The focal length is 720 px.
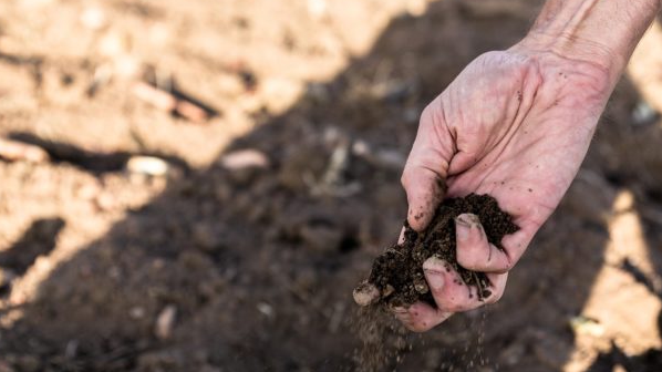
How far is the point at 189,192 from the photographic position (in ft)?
8.87

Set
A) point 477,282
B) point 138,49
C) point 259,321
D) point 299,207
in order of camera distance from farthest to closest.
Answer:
1. point 138,49
2. point 299,207
3. point 259,321
4. point 477,282

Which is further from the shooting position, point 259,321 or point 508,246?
point 259,321

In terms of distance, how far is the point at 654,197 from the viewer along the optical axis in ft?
9.20

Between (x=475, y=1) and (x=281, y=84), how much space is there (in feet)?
4.55

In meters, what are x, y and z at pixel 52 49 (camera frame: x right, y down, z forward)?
(-1.31, -0.65, 3.46)

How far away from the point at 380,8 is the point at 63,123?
73.0 inches

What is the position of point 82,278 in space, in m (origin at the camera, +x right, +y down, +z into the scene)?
(-0.78, 0.29, 2.30)

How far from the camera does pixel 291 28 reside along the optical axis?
12.4 ft

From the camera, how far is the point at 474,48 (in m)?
3.63

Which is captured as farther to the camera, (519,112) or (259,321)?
(259,321)

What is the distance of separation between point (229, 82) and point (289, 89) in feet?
0.93

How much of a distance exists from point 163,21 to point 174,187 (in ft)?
4.41

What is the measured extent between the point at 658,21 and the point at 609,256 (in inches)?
78.5

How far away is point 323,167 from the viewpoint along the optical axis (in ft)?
9.22

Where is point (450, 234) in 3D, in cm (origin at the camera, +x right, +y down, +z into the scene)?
(29, 12, 175)

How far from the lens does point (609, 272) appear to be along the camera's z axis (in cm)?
234

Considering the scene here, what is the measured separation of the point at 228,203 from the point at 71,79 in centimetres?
111

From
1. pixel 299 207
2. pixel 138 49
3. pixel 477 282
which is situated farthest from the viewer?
pixel 138 49

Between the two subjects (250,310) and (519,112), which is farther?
(250,310)

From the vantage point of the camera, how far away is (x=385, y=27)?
3.85 m

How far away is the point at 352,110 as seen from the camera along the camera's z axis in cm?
320

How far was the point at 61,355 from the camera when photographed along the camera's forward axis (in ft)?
6.95
